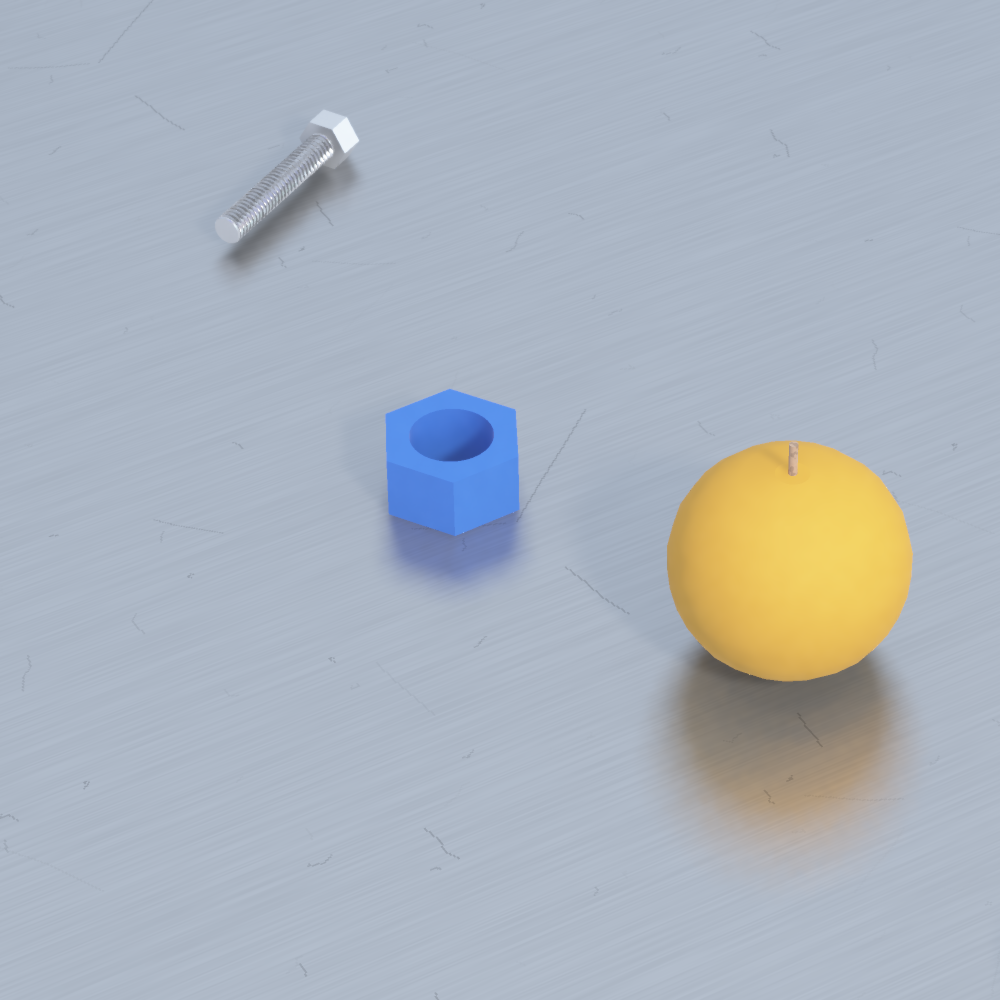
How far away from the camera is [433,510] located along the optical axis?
1.16 m

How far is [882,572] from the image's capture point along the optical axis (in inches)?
42.31

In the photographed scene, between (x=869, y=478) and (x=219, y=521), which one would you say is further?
(x=219, y=521)

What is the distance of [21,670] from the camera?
3.661ft

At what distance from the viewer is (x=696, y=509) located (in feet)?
3.56

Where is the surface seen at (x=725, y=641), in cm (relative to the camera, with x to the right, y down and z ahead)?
(6.1, 3.9, 108.0)

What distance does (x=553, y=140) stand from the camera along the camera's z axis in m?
1.32

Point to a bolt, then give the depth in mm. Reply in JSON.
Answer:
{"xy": [314, 152], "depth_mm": 1293}

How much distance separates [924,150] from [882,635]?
269 mm

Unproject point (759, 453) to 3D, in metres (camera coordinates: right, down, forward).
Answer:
(0.071, -0.013, 1.089)

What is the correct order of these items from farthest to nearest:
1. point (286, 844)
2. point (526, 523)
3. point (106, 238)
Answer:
point (106, 238)
point (526, 523)
point (286, 844)

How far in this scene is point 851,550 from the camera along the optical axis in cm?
106.9

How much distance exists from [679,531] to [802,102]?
0.938 ft

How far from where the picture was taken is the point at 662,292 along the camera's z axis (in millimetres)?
1249

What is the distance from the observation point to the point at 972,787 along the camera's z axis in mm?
1073

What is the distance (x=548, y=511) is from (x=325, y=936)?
0.600ft

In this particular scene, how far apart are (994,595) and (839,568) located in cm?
8.4

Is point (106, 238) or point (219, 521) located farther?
point (106, 238)
